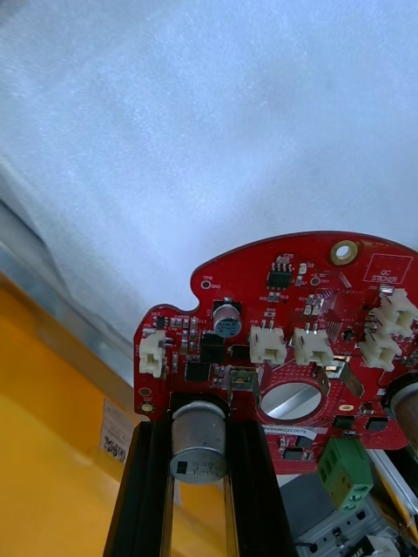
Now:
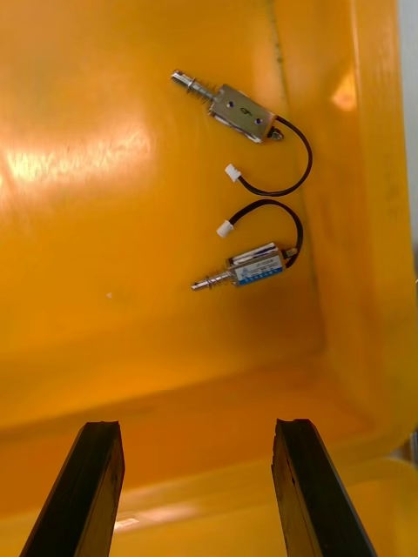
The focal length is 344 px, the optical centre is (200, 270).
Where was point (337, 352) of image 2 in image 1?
out of view
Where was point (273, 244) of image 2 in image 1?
out of view
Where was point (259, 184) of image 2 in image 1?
out of view
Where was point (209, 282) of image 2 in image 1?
out of view
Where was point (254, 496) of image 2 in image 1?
out of view
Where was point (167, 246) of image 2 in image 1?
out of view
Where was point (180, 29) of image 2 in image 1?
out of view
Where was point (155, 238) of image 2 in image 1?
out of view
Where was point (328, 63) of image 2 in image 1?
out of view
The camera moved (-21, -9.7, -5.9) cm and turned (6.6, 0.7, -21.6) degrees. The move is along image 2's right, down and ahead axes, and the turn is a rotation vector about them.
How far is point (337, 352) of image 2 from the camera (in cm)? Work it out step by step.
Same point in image 1: out of view, so can't triangulate
Estimated depth ≈ 20.8 cm
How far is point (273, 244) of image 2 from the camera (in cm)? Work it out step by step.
Same point in image 1: out of view, so can't triangulate
Estimated depth ≈ 19.4 cm
